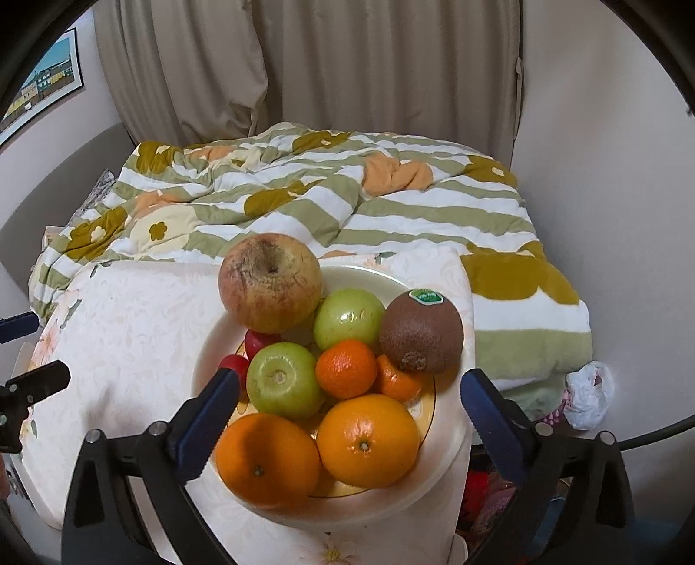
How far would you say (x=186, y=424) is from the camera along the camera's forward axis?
0.066m

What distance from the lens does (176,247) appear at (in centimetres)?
62.4

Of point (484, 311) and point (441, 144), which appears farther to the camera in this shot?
point (441, 144)

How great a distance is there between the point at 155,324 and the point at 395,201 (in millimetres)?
614

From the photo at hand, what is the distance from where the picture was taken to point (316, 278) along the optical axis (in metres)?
0.173

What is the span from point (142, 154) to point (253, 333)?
1216 millimetres

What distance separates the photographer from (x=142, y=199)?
0.735 m

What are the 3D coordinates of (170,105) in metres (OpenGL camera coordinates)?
(-0.963, 1.037, -0.913)

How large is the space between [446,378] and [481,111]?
1287mm

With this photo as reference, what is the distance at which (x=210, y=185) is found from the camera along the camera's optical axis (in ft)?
2.594

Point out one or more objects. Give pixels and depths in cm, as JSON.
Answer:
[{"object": "big apple", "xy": [270, 283], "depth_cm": 15.5}, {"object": "kiwi", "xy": [421, 333], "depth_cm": 14.0}, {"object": "cream plate", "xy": [443, 456], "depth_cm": 12.9}, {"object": "small mandarin", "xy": [346, 370], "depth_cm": 14.2}, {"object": "striped quilt", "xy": [330, 204], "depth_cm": 59.5}]

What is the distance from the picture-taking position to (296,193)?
0.654 metres

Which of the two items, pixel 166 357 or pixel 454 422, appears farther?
pixel 166 357

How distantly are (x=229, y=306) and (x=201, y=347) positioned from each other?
0.192 ft

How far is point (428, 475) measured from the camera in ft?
0.407

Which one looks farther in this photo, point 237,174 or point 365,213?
point 237,174

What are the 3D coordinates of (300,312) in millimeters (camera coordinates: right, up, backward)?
(-30, -10, -165)

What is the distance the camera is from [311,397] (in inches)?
5.84
